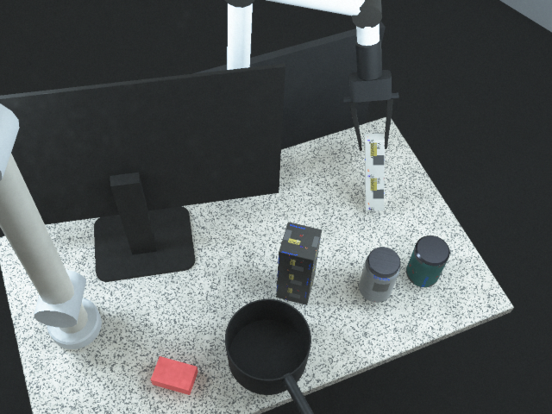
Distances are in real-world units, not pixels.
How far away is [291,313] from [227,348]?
15.7cm

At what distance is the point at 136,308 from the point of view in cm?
145.2

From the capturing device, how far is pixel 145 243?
1481mm

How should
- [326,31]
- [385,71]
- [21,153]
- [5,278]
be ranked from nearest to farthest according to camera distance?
[21,153] < [385,71] < [5,278] < [326,31]

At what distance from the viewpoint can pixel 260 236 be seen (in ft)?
5.108

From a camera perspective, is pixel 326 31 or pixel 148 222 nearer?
pixel 148 222

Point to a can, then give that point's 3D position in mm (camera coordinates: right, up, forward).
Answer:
(427, 260), at (316, -113, 1408)

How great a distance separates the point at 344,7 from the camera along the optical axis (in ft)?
4.072

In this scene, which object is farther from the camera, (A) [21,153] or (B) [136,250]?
(B) [136,250]

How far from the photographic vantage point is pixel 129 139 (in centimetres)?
122.1

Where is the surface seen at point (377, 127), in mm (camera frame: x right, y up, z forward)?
(262, 206, 1744)

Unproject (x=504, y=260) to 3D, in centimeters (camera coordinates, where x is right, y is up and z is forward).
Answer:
(87.8, -20.3, 258.5)

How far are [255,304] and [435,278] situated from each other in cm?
39.8

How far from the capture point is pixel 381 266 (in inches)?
54.18

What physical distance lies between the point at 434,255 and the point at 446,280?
0.121 metres

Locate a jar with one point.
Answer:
[379,274]

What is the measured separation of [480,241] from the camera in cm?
262.8

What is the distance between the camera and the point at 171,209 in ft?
5.184

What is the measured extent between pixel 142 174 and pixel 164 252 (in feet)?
0.855
